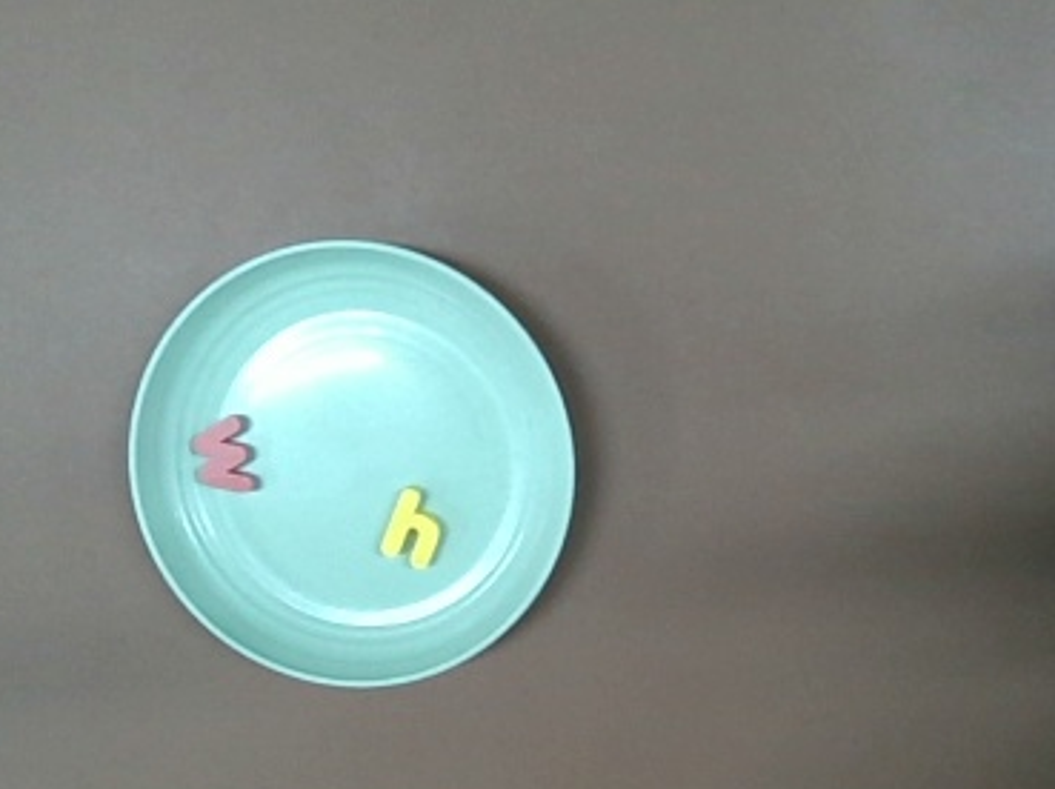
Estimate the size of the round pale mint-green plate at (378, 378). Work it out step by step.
Actual span ≈ 20.0 cm
Edge pixels: (130, 463), (573, 463)
Apparent span = 573 − 130 = 443 px
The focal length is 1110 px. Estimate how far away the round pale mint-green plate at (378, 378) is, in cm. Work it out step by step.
Distance = focal length × actual span ÷ apparent span = 1110 × 20.0 ÷ 443 = 50.1 cm
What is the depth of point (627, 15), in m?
0.471
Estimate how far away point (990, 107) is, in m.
0.469
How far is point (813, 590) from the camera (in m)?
0.514
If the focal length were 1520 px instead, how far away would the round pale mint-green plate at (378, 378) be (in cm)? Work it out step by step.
Distance = focal length × actual span ÷ apparent span = 1520 × 20.0 ÷ 443 = 68.6 cm
